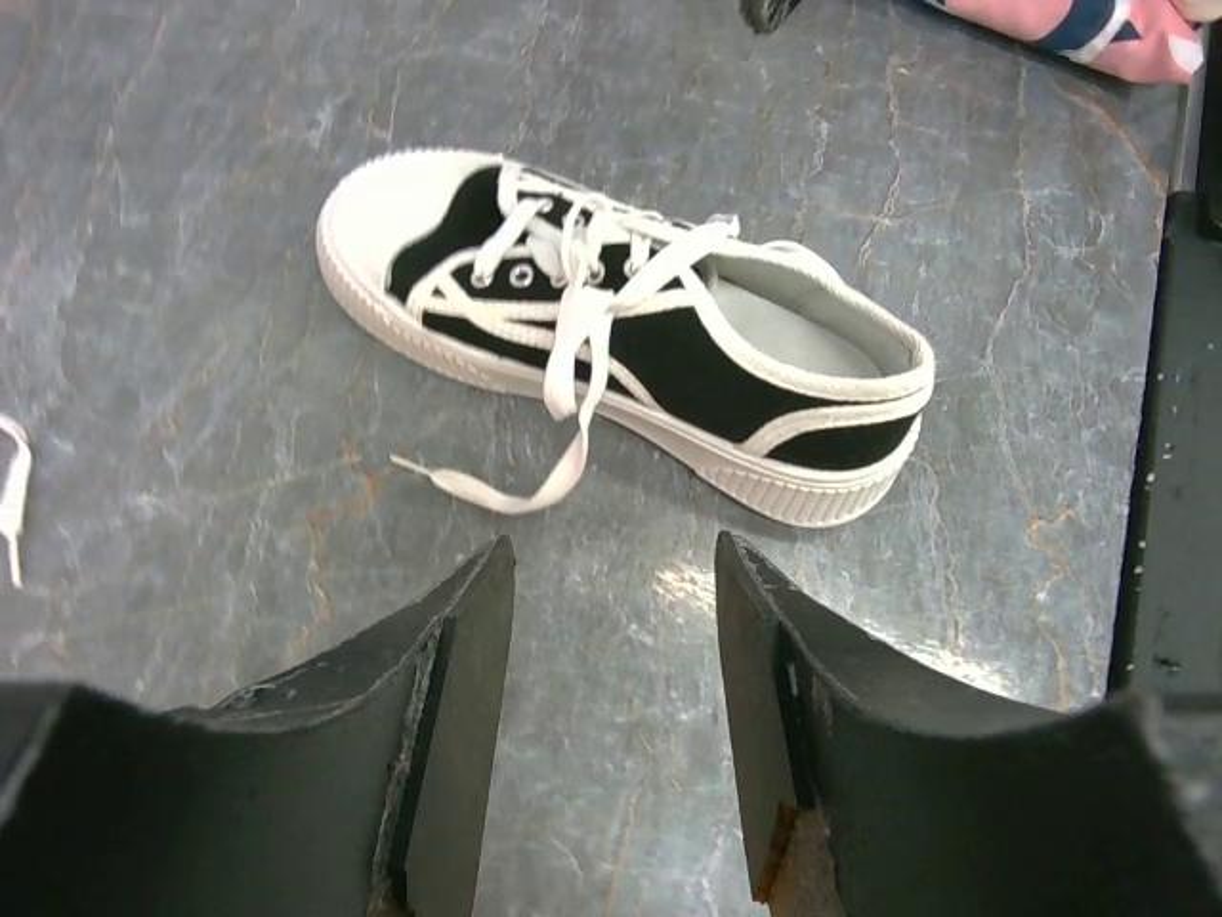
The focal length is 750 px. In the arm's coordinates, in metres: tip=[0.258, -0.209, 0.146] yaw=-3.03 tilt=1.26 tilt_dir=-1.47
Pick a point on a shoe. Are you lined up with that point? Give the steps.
Shoe: at (499, 272)
Spot straight below the gripper: (601, 651)
Offset right in the picture: about -0.038 m
Offset up in the picture: about 0.125 m
Picture right, in the arm's axes = (cos(yaw), sin(yaw)) = (cos(-3.03), sin(-3.03)) = (-0.994, -0.111)
Picture up, in the arm's axes = (-sin(yaw), cos(yaw)) = (0.111, -0.994)
Move = offset right * picture right + offset up * picture up = -0.038 * (-0.994, -0.111) + 0.125 * (0.111, -0.994) = (0.052, -0.120) m
Goal = tip + move = (0.258, -0.209) + (0.052, -0.120) = (0.310, -0.329) m
Length of the move = sqrt(0.052^2 + (-0.120)^2) = 0.131 m
Lined up (within 0.02 m)? 0.131 >= 0.02, so no
